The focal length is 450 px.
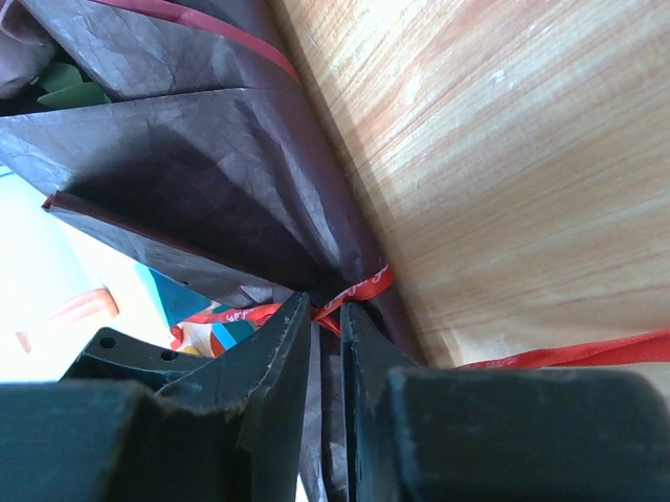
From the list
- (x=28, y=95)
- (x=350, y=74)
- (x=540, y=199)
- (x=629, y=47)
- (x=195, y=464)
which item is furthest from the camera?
(x=28, y=95)

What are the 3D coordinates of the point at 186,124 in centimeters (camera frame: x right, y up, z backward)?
(-4.6, 3.9, -14.0)

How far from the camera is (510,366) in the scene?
122mm

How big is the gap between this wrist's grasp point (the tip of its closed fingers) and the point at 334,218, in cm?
3.0

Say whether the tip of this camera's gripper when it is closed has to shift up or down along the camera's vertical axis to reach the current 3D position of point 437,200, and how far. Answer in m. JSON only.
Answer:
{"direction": "up", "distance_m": 0.031}

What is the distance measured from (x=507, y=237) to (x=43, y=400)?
0.099m

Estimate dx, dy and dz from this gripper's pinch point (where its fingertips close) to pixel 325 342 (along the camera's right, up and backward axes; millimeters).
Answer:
(0, -15, -7)

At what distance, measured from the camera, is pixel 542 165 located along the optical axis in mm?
93

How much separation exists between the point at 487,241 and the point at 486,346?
1.35 inches

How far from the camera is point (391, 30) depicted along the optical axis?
0.354ft

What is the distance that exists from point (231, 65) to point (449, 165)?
67 mm

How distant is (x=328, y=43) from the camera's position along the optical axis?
0.411 ft

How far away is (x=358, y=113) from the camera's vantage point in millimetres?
128

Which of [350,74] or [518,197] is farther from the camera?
[350,74]

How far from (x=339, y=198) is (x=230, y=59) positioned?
1.97 inches

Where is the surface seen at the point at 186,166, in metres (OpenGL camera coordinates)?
(-0.050, 0.028, -0.151)

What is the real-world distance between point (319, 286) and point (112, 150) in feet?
0.273

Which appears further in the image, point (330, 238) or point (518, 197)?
point (330, 238)

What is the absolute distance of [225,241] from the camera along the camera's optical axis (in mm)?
163

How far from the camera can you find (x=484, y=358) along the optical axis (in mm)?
131

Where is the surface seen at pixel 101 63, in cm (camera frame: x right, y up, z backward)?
(-7.1, 5.7, -13.7)

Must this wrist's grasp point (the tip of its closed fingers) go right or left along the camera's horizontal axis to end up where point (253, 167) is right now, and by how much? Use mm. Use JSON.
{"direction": "left", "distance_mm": 23}

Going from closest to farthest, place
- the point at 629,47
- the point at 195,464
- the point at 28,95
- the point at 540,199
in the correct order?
the point at 195,464 → the point at 629,47 → the point at 540,199 → the point at 28,95

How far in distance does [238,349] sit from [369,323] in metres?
0.034

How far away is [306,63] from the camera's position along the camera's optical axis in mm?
135

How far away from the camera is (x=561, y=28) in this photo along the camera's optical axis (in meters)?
0.080
